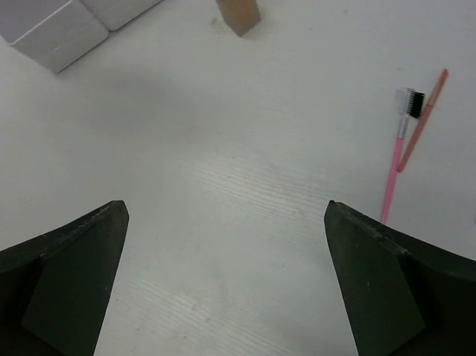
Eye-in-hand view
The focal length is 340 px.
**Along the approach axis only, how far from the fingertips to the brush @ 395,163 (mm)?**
114

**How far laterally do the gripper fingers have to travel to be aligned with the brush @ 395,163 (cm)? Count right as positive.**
15.1

